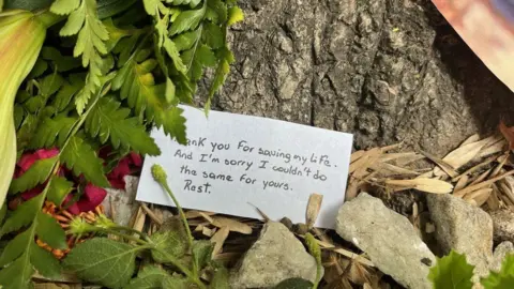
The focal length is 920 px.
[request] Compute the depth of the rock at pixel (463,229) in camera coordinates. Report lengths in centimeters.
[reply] 39.3 cm.
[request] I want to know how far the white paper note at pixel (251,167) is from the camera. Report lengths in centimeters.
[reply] 40.7 cm.
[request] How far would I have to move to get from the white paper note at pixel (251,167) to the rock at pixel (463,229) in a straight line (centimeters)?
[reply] 9.6 cm.
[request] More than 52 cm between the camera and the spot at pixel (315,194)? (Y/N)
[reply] N.
